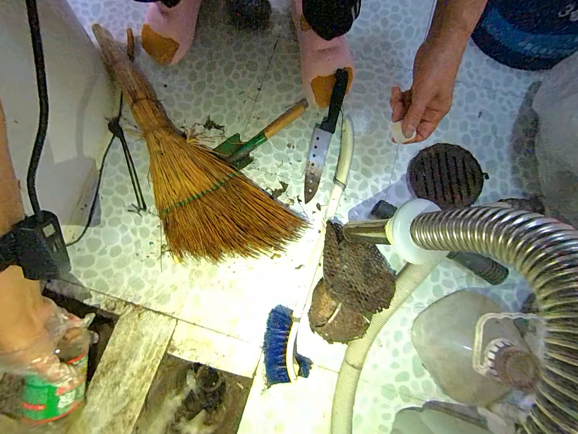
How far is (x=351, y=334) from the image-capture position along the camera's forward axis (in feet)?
1.17

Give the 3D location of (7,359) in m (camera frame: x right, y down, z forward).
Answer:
(-0.321, 0.162, 0.281)

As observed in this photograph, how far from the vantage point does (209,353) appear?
41.9cm

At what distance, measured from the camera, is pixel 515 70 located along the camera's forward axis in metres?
0.49

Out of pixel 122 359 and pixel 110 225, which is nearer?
pixel 122 359

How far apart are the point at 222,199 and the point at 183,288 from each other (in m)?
0.17

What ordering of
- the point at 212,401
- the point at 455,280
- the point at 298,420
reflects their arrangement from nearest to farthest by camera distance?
1. the point at 298,420
2. the point at 455,280
3. the point at 212,401

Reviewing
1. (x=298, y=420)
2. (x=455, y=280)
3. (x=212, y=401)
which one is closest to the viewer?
(x=298, y=420)

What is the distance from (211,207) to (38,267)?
23.1cm

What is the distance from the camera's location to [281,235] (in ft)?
1.39

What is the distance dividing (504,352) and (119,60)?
781mm

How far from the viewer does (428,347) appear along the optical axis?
39.5cm

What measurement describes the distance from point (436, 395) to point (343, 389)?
156 millimetres

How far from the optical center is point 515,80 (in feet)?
1.61

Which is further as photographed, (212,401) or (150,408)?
(212,401)

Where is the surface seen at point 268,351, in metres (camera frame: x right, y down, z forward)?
(-0.031, 0.203, 0.372)

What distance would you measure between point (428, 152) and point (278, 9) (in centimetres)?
45.1

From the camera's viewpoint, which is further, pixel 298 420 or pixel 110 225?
pixel 110 225

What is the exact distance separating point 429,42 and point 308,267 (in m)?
0.36

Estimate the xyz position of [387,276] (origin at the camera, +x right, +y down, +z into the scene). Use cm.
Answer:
(16.2, 9.7, 40.4)

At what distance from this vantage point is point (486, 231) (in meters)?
0.17

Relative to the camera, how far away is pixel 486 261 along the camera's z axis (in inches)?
15.77

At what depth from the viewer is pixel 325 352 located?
1.360 feet
